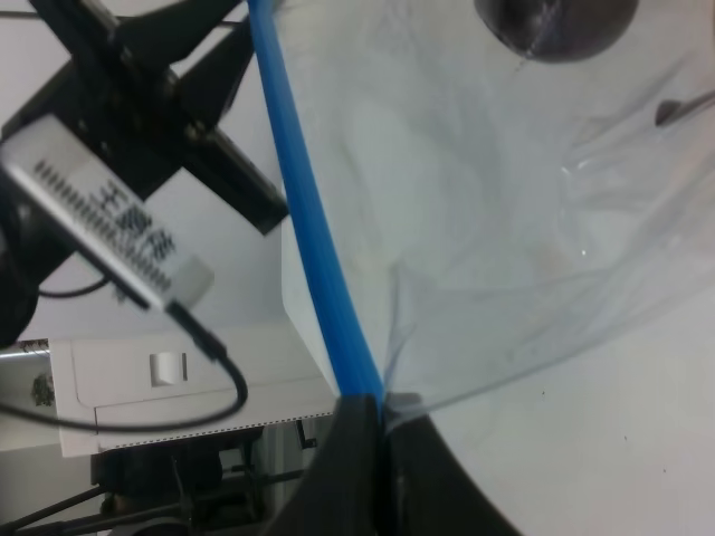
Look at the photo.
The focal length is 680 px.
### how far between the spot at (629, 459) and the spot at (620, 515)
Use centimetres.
2.6

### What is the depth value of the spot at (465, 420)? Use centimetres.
39.0

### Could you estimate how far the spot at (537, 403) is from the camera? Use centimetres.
32.4

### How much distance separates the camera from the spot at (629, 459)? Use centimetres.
27.1

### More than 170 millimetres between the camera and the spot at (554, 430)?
yes

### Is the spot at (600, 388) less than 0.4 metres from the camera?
yes

